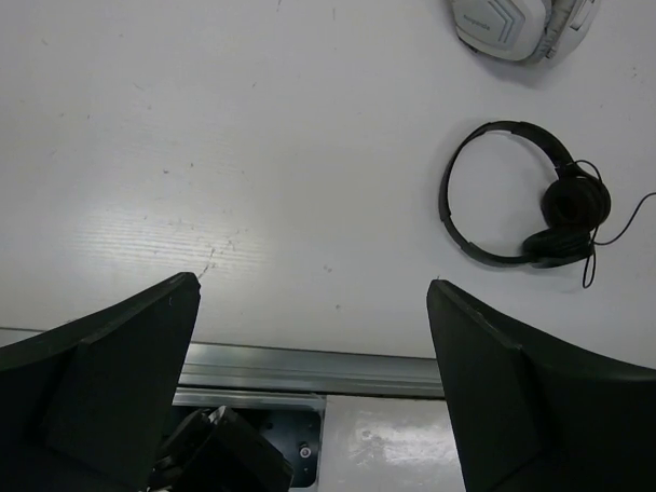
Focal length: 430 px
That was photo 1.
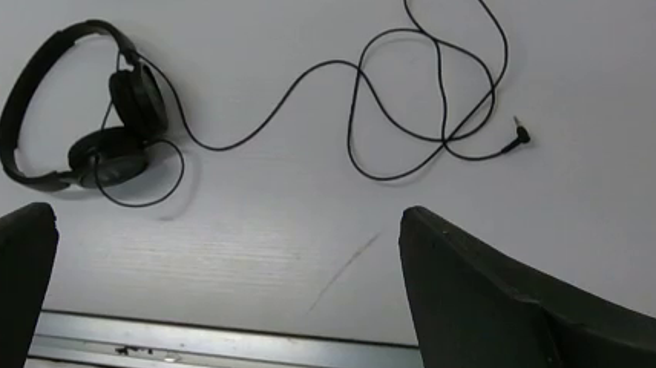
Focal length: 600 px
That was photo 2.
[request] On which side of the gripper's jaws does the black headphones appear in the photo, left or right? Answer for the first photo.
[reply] right
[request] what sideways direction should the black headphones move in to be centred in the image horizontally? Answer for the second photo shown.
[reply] right
